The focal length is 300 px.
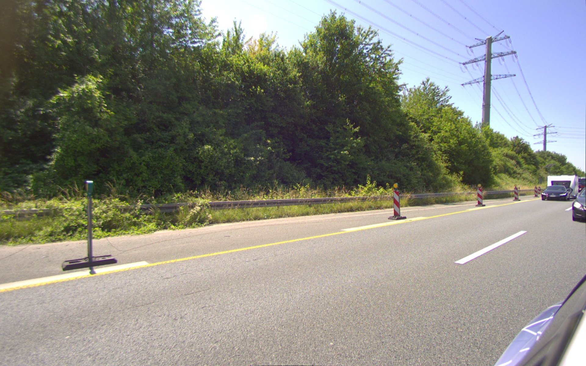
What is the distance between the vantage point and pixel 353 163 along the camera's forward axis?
2348cm

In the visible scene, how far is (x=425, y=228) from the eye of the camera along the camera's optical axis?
390 inches

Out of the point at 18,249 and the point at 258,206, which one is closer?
the point at 18,249

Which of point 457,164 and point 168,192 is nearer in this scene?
point 168,192

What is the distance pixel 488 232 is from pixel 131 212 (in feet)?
36.3

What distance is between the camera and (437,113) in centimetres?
3760

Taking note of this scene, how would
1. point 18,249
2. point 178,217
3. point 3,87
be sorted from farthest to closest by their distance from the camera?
point 3,87 → point 178,217 → point 18,249

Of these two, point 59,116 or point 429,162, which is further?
point 429,162

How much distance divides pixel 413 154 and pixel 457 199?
5.84 m

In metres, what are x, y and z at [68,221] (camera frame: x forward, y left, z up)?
(8.24, 5.99, -1.10)

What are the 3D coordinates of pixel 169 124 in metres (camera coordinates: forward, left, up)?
(14.85, 5.86, 2.58)

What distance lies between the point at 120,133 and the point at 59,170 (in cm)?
329

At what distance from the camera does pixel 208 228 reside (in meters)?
9.98

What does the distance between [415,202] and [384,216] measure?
8.73 m

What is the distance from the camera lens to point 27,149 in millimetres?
12203

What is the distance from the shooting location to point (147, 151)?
13.3 m

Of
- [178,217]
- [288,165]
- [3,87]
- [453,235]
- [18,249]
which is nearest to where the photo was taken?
[18,249]

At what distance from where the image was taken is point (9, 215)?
25.7 feet

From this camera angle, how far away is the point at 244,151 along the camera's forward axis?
1771cm

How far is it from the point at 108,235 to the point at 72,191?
12.2ft

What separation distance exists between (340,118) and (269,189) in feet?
37.1

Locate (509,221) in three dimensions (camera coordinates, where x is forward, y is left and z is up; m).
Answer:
(11.95, -8.71, -1.59)

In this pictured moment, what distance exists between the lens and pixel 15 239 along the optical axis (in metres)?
7.58
